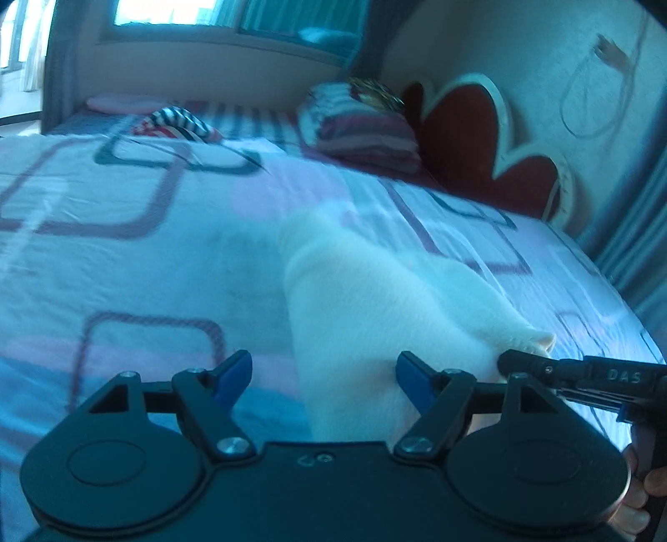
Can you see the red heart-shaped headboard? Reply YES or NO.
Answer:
YES
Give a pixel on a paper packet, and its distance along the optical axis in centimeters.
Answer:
I don't see a paper packet.
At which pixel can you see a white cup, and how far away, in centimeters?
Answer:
There isn't a white cup in this view.
